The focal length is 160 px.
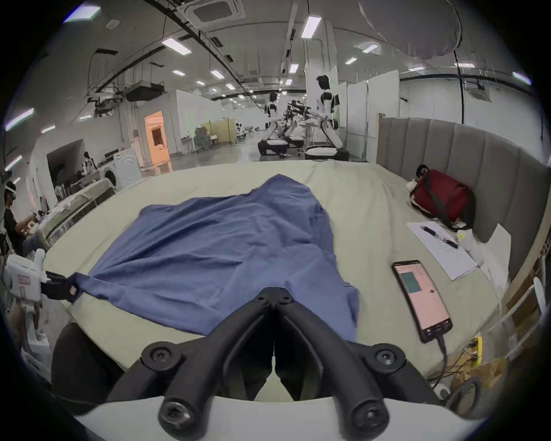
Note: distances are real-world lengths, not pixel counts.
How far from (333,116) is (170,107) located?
6.666 m

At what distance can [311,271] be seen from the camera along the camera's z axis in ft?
0.793

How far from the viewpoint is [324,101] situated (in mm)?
1865

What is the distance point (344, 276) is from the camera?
0.250 meters

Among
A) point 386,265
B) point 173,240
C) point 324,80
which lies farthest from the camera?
point 324,80

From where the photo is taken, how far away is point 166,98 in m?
4.502

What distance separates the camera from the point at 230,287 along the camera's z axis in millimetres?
234

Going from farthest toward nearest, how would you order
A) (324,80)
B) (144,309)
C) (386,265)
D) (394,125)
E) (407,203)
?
(324,80), (394,125), (407,203), (386,265), (144,309)

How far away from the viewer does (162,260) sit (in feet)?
0.884

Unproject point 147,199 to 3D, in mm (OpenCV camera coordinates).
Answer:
(-612, -101, 621)

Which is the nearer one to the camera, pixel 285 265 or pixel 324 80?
pixel 285 265

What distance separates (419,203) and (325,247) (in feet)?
1.533

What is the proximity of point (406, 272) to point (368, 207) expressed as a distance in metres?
0.260

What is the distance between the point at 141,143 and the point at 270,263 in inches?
341.58

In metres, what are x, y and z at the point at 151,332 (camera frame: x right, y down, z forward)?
(-0.194, 0.174, 0.164)

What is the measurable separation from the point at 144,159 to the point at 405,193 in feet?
28.683

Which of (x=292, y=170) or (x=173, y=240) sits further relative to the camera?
(x=292, y=170)

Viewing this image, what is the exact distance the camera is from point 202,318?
7.58 inches

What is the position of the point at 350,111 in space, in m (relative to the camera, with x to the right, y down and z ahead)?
(1.783, -2.598, 3.064)

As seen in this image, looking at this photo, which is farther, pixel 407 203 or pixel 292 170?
pixel 292 170

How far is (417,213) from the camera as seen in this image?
398 mm

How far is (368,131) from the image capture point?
2.539 m

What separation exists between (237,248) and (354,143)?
12.871 feet
